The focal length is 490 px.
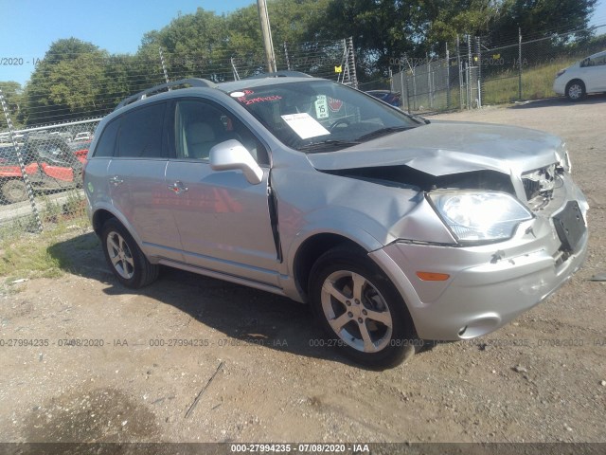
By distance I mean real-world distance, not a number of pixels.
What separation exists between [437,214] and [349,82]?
43.4ft

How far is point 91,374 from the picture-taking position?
11.9 ft

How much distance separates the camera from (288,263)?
3.27 m

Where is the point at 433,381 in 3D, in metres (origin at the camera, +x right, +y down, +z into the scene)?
(0.77, 0.91, 2.91)

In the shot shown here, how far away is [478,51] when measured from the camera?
19125 mm

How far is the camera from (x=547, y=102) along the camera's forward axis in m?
18.1

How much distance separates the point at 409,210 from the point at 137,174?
2.76 metres

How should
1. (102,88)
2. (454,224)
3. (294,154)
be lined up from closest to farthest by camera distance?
(454,224), (294,154), (102,88)

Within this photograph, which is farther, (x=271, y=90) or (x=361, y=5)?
(x=361, y=5)

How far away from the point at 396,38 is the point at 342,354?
38.2 metres

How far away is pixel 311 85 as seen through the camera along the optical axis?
417 centimetres

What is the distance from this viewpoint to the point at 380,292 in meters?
2.82

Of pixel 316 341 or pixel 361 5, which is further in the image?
pixel 361 5

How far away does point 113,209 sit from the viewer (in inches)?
191

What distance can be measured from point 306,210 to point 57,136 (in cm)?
985

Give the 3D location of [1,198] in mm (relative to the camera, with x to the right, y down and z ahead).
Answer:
(-7197, -689, 11727)

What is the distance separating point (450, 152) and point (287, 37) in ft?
155

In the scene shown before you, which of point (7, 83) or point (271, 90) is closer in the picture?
point (271, 90)

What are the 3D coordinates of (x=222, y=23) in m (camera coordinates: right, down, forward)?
(-8.78, -22.38, 53.91)

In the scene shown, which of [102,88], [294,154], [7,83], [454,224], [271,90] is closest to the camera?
[454,224]

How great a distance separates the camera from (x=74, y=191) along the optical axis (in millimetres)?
9586

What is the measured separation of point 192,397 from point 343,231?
144 centimetres

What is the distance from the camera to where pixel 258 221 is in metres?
3.38
